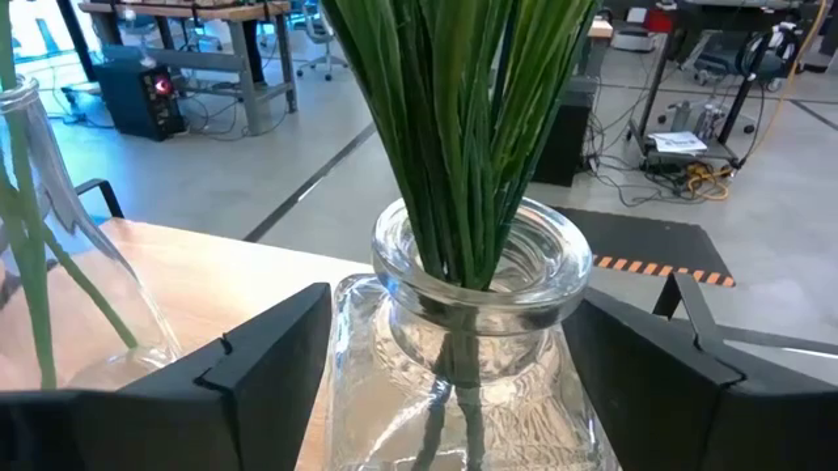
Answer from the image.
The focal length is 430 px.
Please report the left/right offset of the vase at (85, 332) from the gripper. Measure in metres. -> 0.146 metres left, approximately.
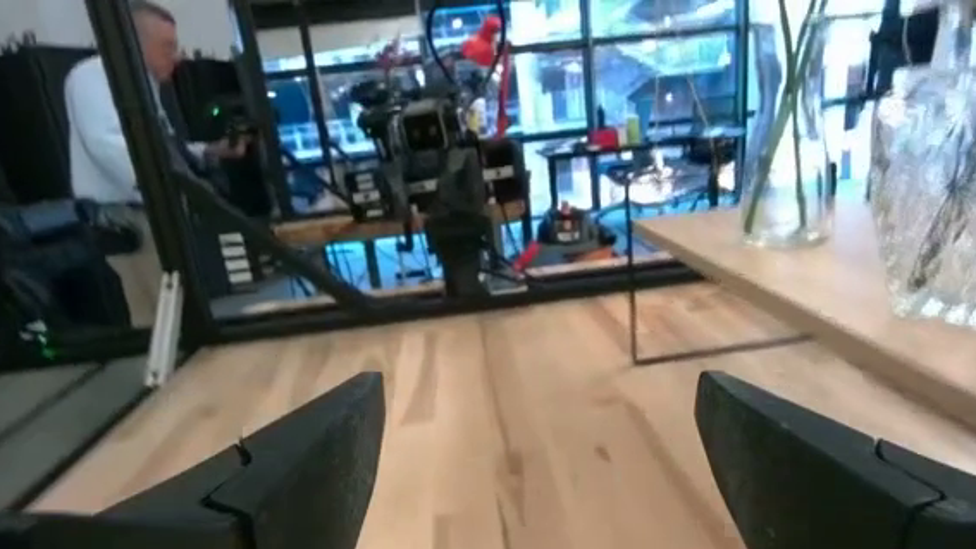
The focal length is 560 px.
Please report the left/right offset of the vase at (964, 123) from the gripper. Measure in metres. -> 0.162 metres right, approximately.
